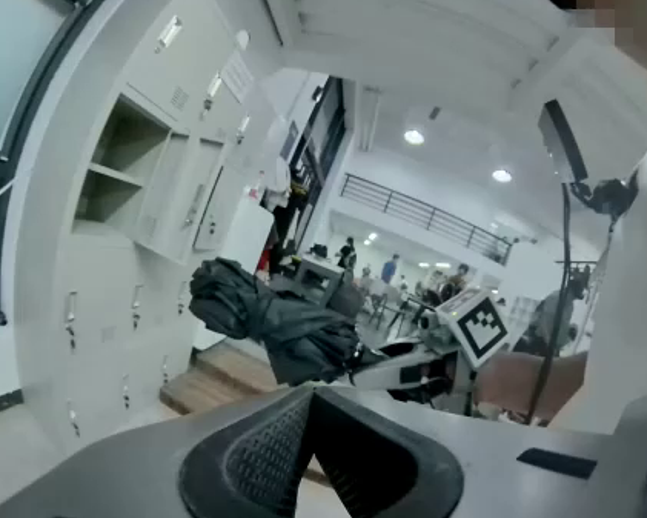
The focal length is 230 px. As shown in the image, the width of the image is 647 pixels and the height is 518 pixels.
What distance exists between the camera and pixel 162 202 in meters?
0.674

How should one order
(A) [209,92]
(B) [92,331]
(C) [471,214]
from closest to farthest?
(B) [92,331] → (A) [209,92] → (C) [471,214]

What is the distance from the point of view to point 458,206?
5742 mm

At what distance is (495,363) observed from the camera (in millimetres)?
235

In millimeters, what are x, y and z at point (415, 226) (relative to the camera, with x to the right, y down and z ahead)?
(2375, -843, 5818)

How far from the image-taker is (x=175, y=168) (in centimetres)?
67.1

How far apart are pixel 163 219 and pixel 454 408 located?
87.5cm

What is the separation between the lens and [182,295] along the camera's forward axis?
1.053 metres

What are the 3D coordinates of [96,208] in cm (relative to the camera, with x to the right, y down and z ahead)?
(-96.8, -23.8, 73.0)

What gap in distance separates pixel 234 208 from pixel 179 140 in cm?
58.3

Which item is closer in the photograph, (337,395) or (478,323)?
(337,395)

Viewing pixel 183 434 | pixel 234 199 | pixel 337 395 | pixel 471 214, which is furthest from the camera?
pixel 471 214

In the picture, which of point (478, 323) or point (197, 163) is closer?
point (478, 323)

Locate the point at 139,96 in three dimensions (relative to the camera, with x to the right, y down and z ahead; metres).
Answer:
(-0.531, -0.497, 0.492)

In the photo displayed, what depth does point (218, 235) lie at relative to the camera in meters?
1.192

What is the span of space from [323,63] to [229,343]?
252.5 cm

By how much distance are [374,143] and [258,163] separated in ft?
18.734

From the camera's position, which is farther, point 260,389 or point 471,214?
point 471,214

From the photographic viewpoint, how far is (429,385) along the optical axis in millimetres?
250

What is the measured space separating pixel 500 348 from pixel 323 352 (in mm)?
204

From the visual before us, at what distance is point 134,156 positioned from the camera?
2.342 feet

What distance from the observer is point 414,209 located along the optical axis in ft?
19.240

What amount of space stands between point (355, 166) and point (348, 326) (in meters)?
6.371
